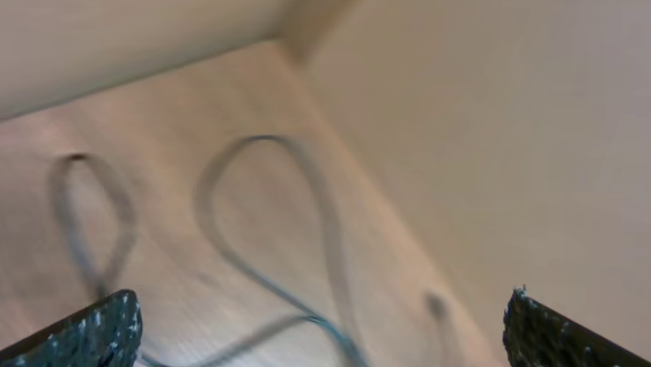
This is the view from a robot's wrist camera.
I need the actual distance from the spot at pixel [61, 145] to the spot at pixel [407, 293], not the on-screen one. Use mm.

384 millimeters

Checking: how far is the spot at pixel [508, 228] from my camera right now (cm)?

42.7 centimeters

